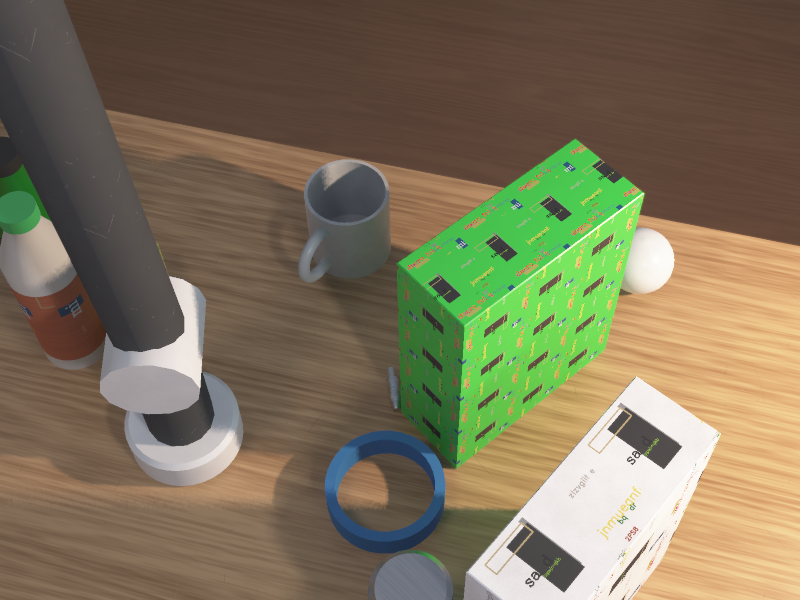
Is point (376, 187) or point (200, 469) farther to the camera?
point (376, 187)

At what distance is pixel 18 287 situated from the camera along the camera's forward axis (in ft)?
2.824

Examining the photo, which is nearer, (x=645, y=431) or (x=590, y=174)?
(x=645, y=431)

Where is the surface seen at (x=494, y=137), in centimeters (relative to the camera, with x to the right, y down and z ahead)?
(16.8, -28.9, 203.0)

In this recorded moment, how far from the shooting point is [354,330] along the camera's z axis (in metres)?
0.975

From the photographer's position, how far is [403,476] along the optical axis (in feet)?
2.946

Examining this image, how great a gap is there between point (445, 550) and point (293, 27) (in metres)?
1.529

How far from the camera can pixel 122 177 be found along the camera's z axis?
0.645 metres

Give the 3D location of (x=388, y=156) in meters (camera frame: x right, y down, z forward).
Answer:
(-0.020, -0.252, 2.009)

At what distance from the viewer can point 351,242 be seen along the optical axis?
3.153 feet

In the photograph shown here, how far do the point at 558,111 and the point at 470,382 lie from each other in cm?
134.6

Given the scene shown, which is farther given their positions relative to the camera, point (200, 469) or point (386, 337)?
point (386, 337)

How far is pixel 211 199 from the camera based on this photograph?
3.469 ft

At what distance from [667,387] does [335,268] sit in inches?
11.76

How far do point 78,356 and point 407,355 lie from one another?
0.289m

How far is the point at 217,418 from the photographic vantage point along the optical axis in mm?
890

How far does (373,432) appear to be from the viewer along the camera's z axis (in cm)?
89.3

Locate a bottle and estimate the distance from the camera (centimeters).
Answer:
[48, 285], 85.9 centimeters
